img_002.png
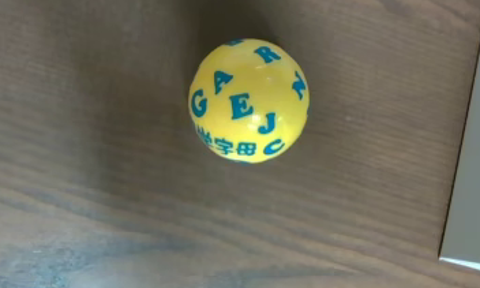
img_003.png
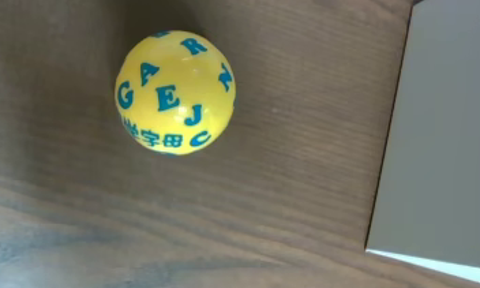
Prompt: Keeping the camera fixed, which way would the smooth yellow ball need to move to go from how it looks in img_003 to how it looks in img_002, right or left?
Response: right

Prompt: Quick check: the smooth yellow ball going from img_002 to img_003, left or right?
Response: left

